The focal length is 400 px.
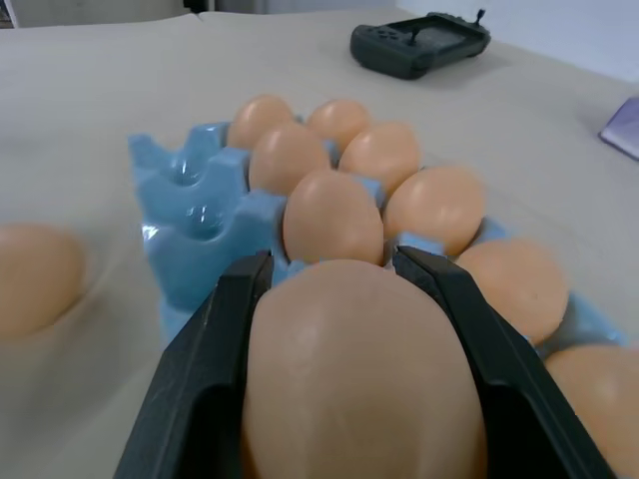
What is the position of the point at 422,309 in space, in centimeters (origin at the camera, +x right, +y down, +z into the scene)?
(1.8, 1.2, 6.6)

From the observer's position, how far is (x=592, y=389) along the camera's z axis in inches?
4.44

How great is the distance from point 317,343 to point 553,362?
108 mm

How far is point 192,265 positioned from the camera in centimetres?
15.0

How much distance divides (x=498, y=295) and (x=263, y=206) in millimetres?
87

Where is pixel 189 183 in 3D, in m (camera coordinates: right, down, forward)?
(-0.065, -0.029, 0.204)

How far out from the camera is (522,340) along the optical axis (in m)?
0.07

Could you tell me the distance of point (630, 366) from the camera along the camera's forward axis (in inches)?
4.58

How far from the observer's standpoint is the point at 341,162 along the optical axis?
0.20 m

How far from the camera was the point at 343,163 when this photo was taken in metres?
0.20

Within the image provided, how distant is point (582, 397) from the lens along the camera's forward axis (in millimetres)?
113

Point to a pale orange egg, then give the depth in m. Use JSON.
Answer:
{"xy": [363, 369], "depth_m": 0.056}

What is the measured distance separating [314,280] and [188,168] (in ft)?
0.53

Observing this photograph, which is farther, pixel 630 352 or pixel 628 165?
pixel 628 165

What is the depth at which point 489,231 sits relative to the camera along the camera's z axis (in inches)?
6.47

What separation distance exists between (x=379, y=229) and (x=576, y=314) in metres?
0.09

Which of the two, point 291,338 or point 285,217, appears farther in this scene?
point 285,217

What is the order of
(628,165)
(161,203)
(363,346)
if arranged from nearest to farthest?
(363,346), (161,203), (628,165)
